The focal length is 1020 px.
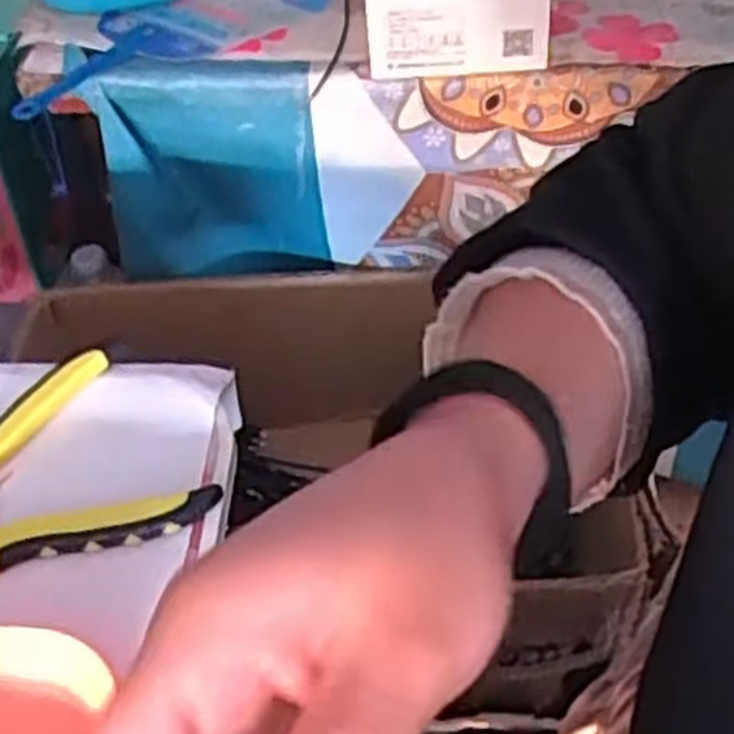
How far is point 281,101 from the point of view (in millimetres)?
689

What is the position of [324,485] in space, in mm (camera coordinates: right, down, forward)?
(-10, 27, 248)

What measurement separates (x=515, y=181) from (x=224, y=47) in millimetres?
229

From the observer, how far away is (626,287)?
12.84 inches

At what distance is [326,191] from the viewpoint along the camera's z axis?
0.757 meters

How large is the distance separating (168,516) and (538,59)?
390mm

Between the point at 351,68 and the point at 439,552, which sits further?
the point at 351,68

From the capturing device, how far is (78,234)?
39.28 inches

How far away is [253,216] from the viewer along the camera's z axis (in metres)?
0.807

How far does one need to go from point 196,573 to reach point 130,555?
24.4 centimetres

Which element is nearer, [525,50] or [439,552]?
[439,552]

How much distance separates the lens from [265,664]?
0.218m

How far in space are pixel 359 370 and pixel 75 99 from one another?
32.5 centimetres

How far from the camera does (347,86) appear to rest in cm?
67.6

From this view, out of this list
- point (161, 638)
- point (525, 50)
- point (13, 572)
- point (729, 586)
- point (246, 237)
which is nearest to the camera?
point (161, 638)

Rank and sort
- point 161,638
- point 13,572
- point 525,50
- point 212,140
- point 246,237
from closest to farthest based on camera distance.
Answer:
point 161,638 → point 13,572 → point 525,50 → point 212,140 → point 246,237

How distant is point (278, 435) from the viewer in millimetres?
921

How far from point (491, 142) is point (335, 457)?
341 millimetres

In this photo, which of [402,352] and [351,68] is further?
[402,352]

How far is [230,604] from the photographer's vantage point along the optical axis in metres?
0.215

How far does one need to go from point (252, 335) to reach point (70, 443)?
14.12 inches

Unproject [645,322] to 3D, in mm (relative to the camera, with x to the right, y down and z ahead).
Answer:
(90, -14, 326)

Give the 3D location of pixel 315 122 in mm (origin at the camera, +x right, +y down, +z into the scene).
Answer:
(-36, -168, 691)
